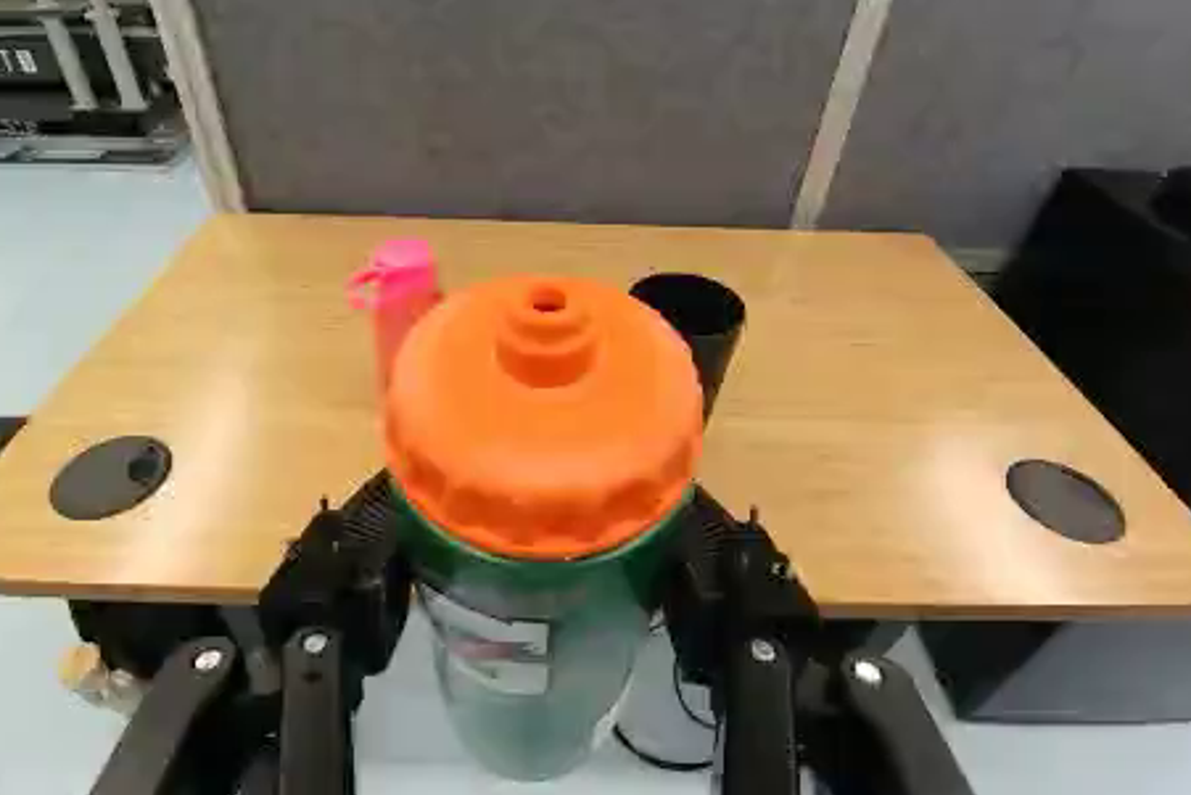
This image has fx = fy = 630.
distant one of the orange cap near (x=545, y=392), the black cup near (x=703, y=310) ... the black cup
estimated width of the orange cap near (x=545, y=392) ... 6 centimetres
